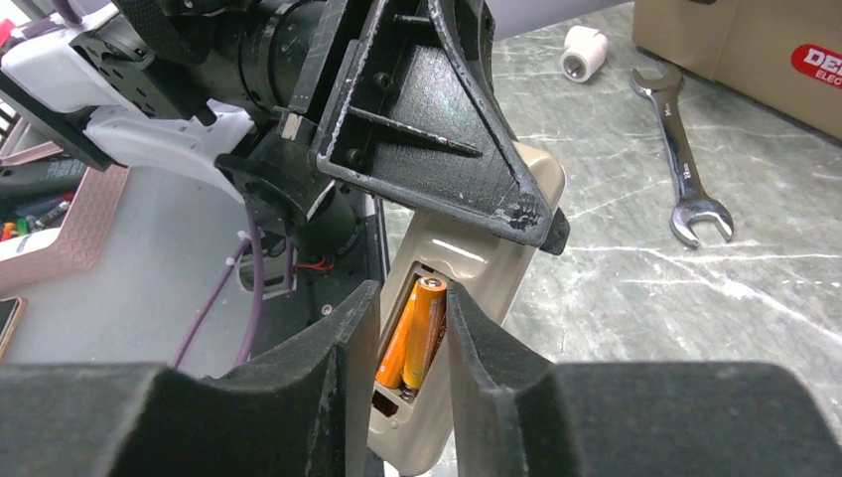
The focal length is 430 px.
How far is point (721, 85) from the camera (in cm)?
42.4
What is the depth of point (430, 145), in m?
0.152
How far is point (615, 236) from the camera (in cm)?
36.4
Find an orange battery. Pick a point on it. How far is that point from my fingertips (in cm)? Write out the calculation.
Where the fingertips would meet: at (412, 290), depth ≈ 14.9 cm
Orange battery: at (428, 315), depth ≈ 15.3 cm
Ahead = object depth − fingertip depth = 15.3 − 14.9 = 0.4 cm
Right of the fingertips ≈ 0.6 cm
Down from the fingertips ≈ 0.9 cm
Straight-line distance = √(ahead² + right² + down²) = √(0.4² + 0.6² + 0.9²) = 1.2 cm
